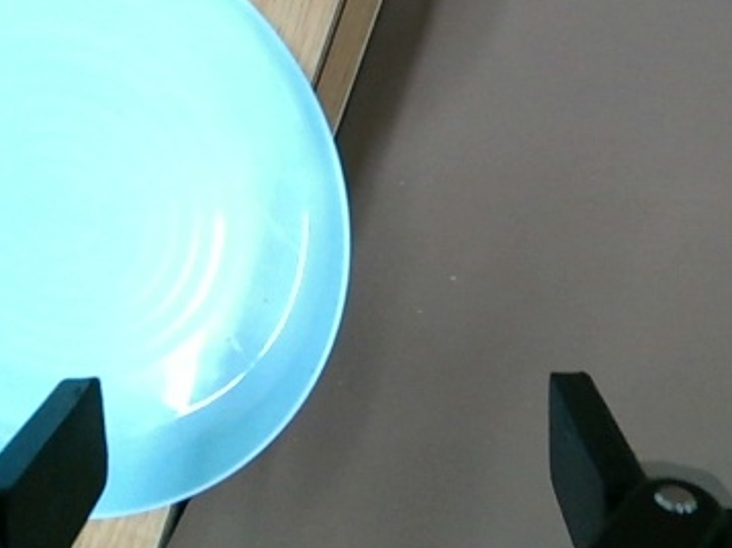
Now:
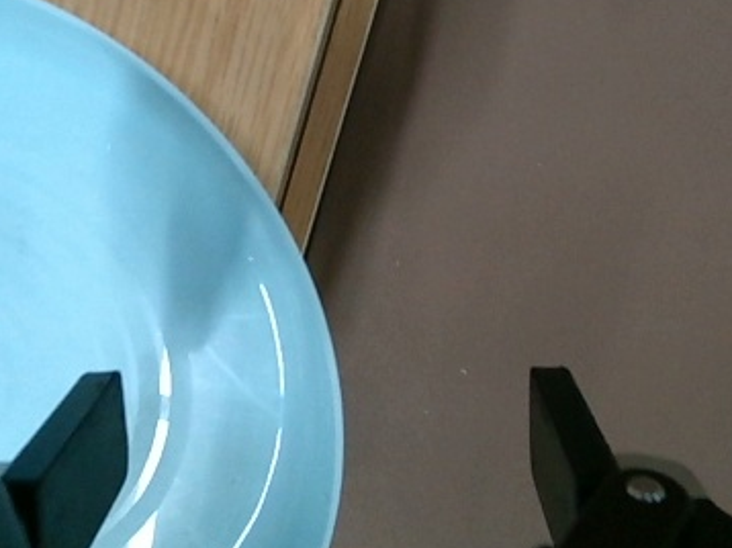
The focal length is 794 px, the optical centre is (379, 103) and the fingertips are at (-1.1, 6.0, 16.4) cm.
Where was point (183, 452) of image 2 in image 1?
[230, 277]
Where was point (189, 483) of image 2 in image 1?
[232, 301]
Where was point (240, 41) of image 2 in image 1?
out of view
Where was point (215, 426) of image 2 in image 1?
[255, 258]
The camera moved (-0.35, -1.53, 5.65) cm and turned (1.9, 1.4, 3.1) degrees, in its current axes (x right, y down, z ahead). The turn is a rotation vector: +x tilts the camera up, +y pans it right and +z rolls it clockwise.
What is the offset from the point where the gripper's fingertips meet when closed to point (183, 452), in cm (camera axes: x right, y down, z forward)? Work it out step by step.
Same point in image 1: (230, 277)
Lens distortion: small
With the camera's turn undone = (230, 277) rotated by (-1.9, -1.4, -3.1) degrees = (219, 314)
Shift in y = 314 − 452 = -138 px
Pixels from centre = 314 − 103 = 211 px
Depth = (focal length × move down − pixels from centre × move ahead) ÷ shift = (794 × (-1.53) − 211 × 5.65) ÷ (-138) = (-1214.82 − 1192.15) ÷ (-138) = -2406.97 ÷ (-138) = 17.4 cm
Right of the camera = (x − centre x) × depth ÷ focal length = (183 − 379) × 17.4 ÷ 794 = -4.3 cm
Down from the camera = (y − centre y) × depth ÷ focal length = (452 − 103) × 17.4 ÷ 794 = 7.6 cm
Offset = (right, down, depth) − fingertips = (-4.3, 7.6, 17.4) − (-1.1, 6.0, 16.4) = (-3.2, 1.6, 1.0) cm
Between the fingers? no
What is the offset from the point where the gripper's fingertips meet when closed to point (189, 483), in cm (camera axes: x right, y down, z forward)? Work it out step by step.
Same point in image 1: (232, 301)
Lens distortion: small
With the camera's turn undone = (232, 301) rotated by (-1.9, -1.4, -3.1) degrees = (222, 339)
Shift in y = 339 − 483 = -144 px
Pixels from centre = 339 − 103 = 236 px
Depth = (focal length × move down − pixels from centre × move ahead) ÷ shift = (794 × (-1.53) − 236 × 5.65) ÷ (-144) = (-1214.82 − 1333.4) ÷ (-144) = -2548.22 ÷ (-144) = 17.7 cm
Right of the camera = (x − centre x) × depth ÷ focal length = (189 − 379) × 17.7 ÷ 794 = -4.2 cm
Down from the camera = (y − centre y) × depth ÷ focal length = (483 − 103) × 17.7 ÷ 794 = 8.5 cm
Offset = (right, down, depth) − fingertips = (-4.2, 8.5, 17.7) − (-1.1, 6.0, 16.4) = (-3.1, 2.5, 1.3) cm
Between the fingers? no
